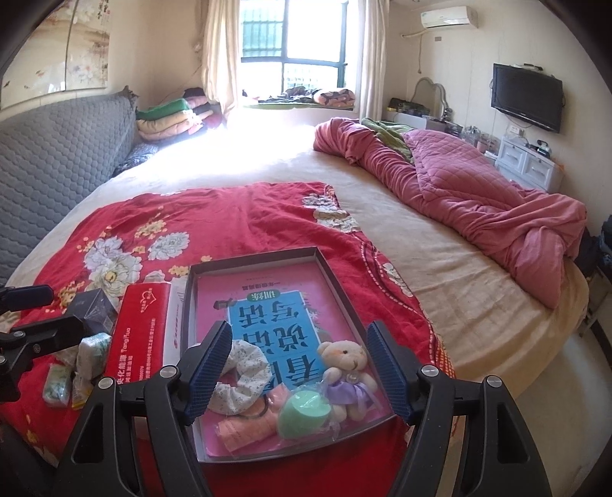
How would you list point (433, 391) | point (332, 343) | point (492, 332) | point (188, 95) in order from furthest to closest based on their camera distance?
point (188, 95) > point (492, 332) > point (332, 343) > point (433, 391)

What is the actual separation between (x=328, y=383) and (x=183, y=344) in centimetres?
17.8

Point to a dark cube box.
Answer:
(93, 306)

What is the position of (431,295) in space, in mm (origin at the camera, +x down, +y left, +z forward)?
(58, -225, 363)

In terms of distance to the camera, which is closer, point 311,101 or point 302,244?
point 302,244

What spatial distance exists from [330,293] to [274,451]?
246 millimetres

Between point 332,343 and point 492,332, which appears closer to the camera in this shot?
point 332,343

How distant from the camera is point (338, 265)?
16.42 inches

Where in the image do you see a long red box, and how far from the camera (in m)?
[140, 332], 0.200 m

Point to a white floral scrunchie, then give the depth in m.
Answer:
[242,376], 0.234 m

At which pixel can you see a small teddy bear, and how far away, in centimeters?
(346, 361), 23.6 centimeters

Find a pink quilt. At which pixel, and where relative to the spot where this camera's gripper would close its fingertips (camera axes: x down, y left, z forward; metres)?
[477,190], offset (-0.249, -0.529, 0.411)

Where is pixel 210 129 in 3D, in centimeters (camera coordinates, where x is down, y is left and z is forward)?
(-119.5, 82.3, 178.5)

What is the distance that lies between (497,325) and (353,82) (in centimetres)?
334.2

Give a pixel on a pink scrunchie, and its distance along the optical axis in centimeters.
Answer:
[249,424], 19.0 centimeters

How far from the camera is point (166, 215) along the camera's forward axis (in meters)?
0.566

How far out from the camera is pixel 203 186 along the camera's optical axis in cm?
73.1

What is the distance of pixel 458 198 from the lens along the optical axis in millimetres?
549

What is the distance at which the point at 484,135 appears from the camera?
1530mm

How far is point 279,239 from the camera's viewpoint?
1.575 ft

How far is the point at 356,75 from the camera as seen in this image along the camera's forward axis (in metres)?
2.251

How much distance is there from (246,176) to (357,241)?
0.540 metres

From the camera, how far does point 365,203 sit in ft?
2.134
